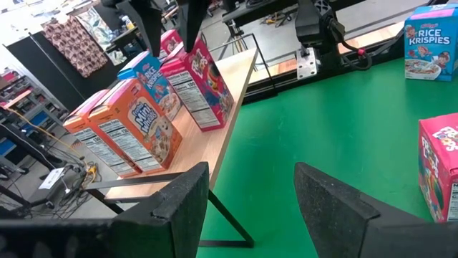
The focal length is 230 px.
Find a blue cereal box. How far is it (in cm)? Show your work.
Pixel: (142, 67)
Edge pixels: (129, 61), (180, 102)
Size in the image = √((180 - 129)² + (102 - 61)²) = 65 px
Physical size ≈ 12.3 cm
Depth = focal length · physical size / size in the image = 230 · 12.3 / 65 = 43.5 cm
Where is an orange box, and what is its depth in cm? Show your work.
Pixel: (127, 115)
Edge pixels: (106, 93), (172, 159)
Size in the image = √((172 - 106)² + (159 - 93)²) = 93 px
Physical size ≈ 12.7 cm
Depth = focal length · physical size / size in the image = 230 · 12.7 / 93 = 31.4 cm
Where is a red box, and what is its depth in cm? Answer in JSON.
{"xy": [189, 70], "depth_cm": 29.9}
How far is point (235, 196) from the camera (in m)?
0.445
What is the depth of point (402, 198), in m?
0.308
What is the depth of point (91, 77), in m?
4.855
